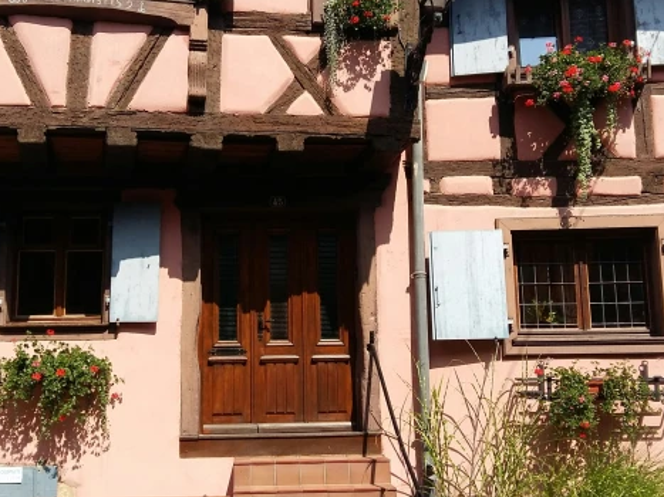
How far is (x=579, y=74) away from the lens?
6225 millimetres

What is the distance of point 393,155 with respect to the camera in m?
5.92

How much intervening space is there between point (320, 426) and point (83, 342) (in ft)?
6.54

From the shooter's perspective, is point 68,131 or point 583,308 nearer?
point 68,131

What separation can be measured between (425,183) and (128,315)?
2.64 m

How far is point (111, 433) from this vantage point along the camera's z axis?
5.83 metres

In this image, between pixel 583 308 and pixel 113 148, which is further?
pixel 583 308

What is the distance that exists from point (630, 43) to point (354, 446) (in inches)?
158

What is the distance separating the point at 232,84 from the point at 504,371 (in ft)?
10.2

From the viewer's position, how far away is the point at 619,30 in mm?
6812

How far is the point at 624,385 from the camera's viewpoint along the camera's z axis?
6037mm

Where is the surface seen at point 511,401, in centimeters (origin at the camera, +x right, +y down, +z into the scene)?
(142, 121, 618)

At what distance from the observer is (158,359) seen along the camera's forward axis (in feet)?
19.6

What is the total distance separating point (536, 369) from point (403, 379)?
106 cm

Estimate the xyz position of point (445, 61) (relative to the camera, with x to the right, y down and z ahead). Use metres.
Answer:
(0.97, -1.59, 6.58)

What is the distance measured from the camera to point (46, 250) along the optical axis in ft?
20.0

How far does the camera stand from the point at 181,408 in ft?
19.4

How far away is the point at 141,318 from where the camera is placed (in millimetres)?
5913

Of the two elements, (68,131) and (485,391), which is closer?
(68,131)

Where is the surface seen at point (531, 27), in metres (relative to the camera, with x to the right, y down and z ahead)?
(1.76, -1.96, 6.89)

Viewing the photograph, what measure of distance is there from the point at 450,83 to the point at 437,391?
2.68 metres
